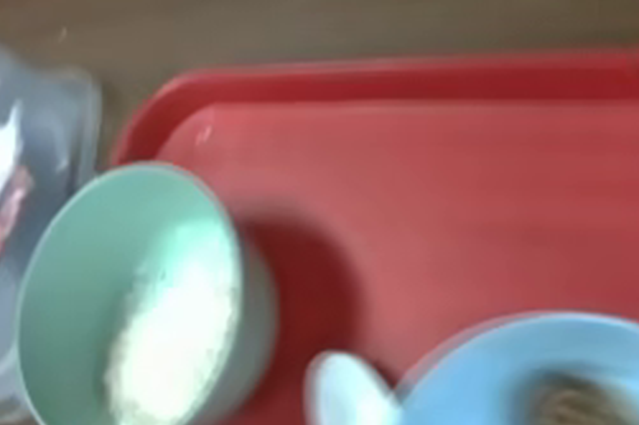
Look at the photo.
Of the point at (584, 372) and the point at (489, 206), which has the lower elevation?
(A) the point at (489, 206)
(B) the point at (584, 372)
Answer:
A
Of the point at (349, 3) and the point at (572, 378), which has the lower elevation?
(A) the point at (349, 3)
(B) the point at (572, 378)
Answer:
A
